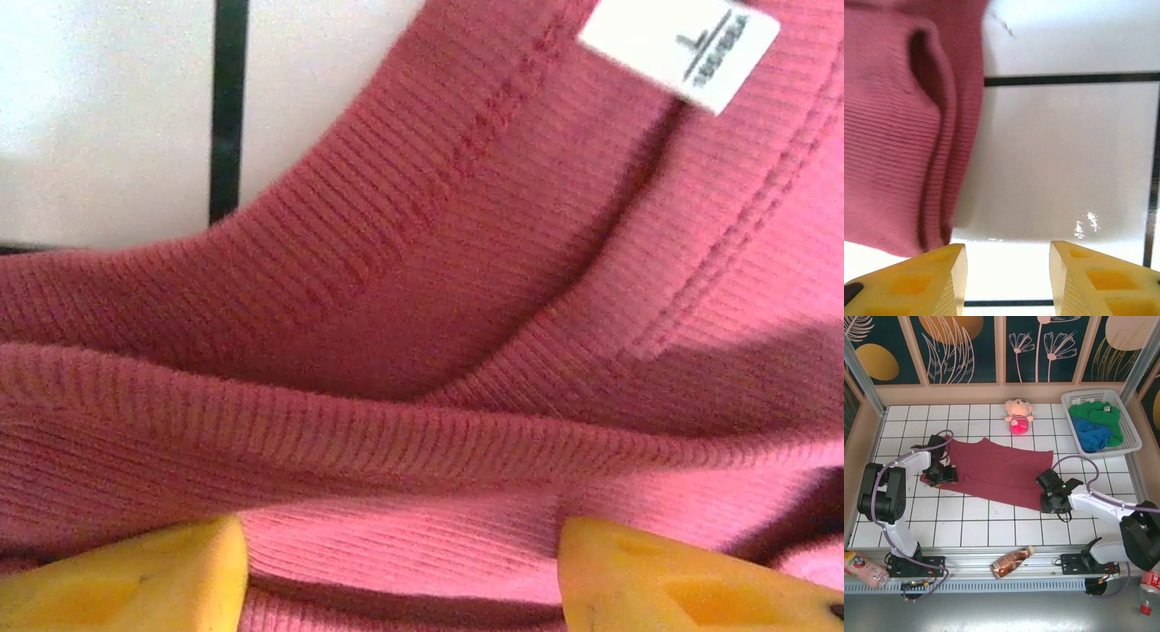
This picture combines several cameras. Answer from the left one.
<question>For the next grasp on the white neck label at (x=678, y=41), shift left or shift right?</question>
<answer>Right.</answer>
